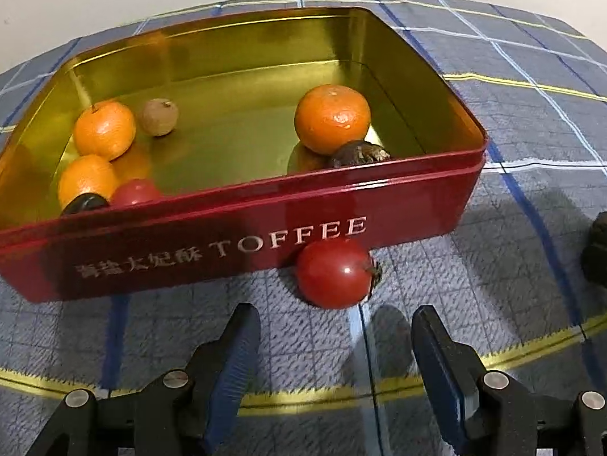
- Counting items across the picture from one side, which side, left or right, should you count from for the round red tomato located at (337, 273) to be counted before the small brown fruit located at (160, 114)?
[A] right
[B] left
- [A]
- Would pulling the round red tomato located at (337, 273) toward the small brown fruit located at (160, 114) mean dragging it to the right in the image?
[A] no
[B] yes
- [A]
- To focus on the small brown fruit located at (160, 114) instead of the round red tomato located at (337, 273), should a photographer set the lens farther or nearer?
[A] nearer
[B] farther
- [B]
- If y coordinates were measured upward from the bottom edge of the photo, which of the round red tomato located at (337, 273) or the small brown fruit located at (160, 114) would have the larger y?
[A] the small brown fruit
[B] the round red tomato
- [A]
